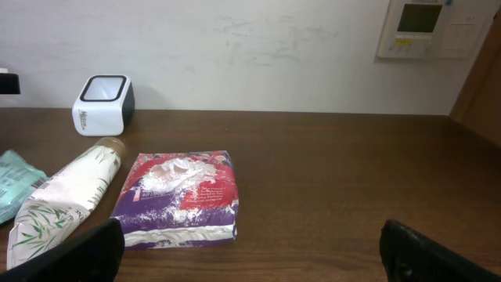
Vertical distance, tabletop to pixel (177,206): 5.7 centimeters
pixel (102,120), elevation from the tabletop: 3.5 centimeters
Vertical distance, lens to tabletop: 24.7 centimeters
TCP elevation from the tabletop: 17.1 centimeters
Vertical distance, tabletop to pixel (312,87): 6.7 centimeters
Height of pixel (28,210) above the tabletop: 5.4 centimeters
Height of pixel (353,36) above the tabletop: 18.5 centimeters
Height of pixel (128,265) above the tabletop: 0.0 centimeters
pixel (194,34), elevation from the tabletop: 17.6 centimeters
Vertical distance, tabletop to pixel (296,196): 0.0 centimeters
